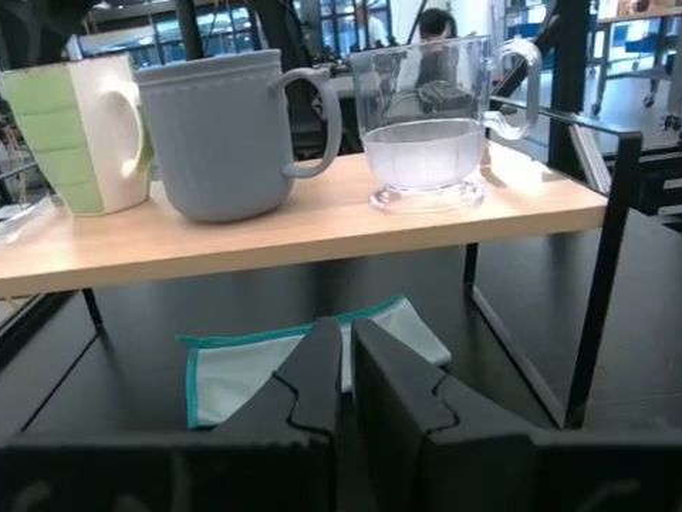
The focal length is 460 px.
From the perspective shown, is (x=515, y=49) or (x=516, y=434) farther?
(x=515, y=49)

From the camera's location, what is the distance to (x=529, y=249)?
524 mm

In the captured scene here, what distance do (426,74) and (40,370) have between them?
1.365 feet

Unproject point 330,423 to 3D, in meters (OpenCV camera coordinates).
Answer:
(-0.002, 0.022, 0.060)

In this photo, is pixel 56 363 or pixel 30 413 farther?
pixel 56 363

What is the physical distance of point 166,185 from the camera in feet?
0.882

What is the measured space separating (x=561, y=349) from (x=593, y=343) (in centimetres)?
11.3

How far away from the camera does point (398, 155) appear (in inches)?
9.66

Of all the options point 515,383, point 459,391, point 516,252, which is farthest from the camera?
point 516,252

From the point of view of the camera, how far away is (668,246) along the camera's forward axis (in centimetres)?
49.1

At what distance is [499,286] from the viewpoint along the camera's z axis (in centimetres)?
45.9

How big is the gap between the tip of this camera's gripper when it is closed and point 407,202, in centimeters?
16.0

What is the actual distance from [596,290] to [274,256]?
165mm

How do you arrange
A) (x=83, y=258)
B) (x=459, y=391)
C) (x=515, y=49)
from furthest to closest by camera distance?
(x=83, y=258), (x=515, y=49), (x=459, y=391)

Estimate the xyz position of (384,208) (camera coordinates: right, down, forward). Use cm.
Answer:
(2.4, -2.7, 26.2)

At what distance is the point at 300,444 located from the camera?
0.114ft

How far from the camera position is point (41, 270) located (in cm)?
23.7

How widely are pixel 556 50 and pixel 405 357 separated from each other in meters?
0.729

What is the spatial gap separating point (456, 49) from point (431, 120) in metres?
0.034

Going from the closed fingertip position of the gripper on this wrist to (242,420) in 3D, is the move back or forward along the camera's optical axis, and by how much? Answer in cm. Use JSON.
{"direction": "back", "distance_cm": 5.1}

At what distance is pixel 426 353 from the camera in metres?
0.359

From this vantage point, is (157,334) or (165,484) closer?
(165,484)

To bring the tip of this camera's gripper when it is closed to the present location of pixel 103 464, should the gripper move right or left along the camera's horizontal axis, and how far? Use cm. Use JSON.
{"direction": "left", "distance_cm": 1.9}

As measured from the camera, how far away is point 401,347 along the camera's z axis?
8.8 centimetres

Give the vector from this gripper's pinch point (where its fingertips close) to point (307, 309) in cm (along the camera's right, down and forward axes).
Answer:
(-3.5, 3.3, 34.9)

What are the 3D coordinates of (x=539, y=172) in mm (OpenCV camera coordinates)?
(122, -51, 294)
